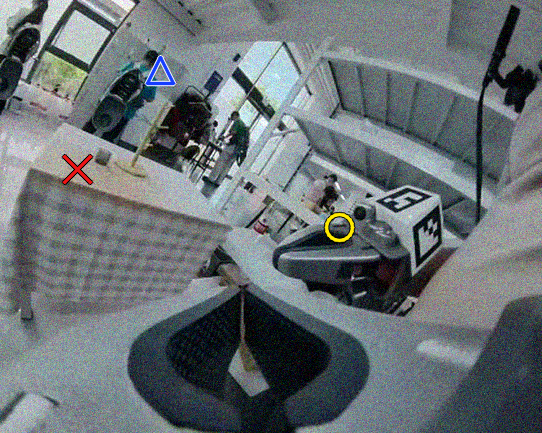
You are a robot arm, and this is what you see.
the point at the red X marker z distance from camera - 16.7 in
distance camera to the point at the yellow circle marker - 9.5 in
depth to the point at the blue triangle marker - 96.6 in
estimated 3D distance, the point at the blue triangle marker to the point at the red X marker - 131.7 in
